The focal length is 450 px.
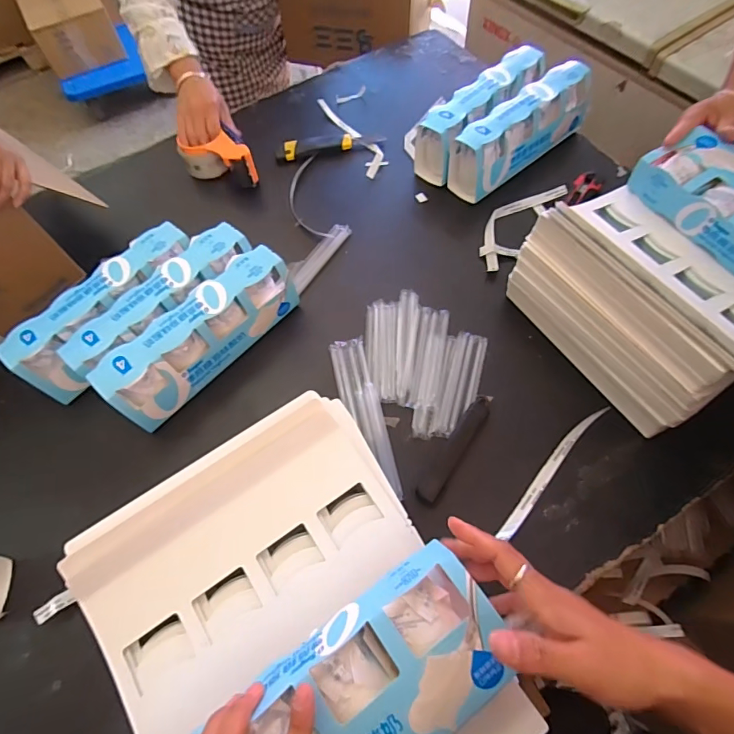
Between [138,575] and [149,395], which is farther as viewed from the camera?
[149,395]

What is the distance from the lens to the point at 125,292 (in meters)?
0.584

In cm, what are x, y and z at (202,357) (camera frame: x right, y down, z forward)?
(-21.2, -1.3, 57.7)

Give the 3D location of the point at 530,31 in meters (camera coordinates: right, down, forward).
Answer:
(0.398, -0.816, 1.090)

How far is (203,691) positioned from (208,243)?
1.634 feet

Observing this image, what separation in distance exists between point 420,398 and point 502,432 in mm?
110

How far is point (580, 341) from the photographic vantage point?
1.856 feet

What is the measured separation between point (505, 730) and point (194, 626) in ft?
0.867

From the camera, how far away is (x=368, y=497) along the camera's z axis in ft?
1.394

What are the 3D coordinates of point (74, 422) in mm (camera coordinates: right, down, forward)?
(-392, 74, 602)

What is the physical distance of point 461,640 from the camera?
315 mm

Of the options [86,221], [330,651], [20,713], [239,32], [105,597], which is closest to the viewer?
[330,651]

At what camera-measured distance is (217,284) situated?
22.50 inches

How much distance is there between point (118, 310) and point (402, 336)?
0.368 meters

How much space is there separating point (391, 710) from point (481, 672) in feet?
0.220

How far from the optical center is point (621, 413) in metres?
0.560

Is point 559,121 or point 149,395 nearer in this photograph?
point 149,395

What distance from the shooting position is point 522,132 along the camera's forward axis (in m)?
0.691

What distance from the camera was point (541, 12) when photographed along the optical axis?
1.041m

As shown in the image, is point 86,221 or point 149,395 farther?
point 86,221

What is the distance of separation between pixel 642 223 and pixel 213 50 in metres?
0.973

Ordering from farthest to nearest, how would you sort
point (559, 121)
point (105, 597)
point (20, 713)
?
1. point (559, 121)
2. point (20, 713)
3. point (105, 597)

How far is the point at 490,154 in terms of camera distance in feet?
2.230
